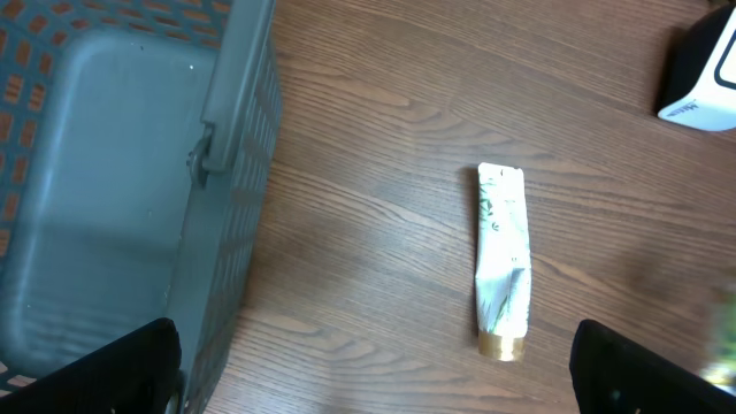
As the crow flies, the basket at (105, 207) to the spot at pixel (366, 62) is 0.33 meters.
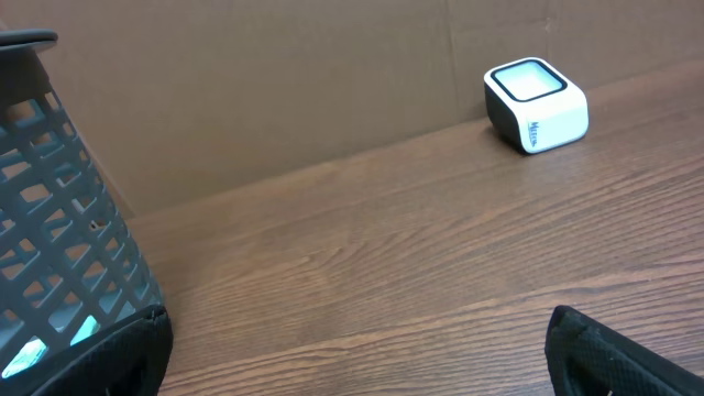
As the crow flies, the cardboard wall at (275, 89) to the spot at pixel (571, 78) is 0.49 meters.
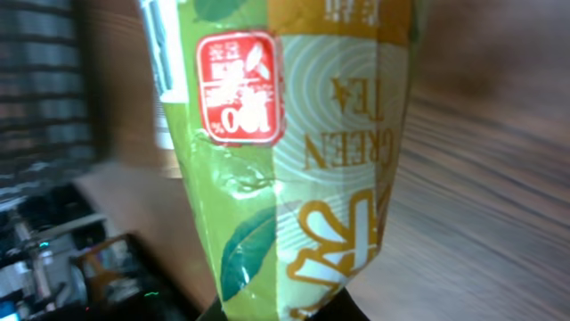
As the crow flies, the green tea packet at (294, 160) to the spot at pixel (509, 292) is 0.17 meters.
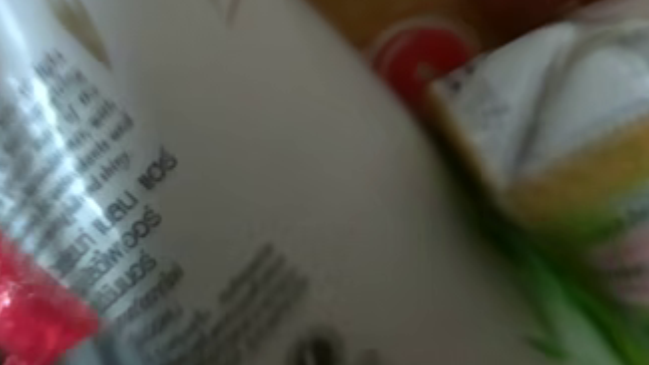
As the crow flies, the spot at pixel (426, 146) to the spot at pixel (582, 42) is 0.03 meters.
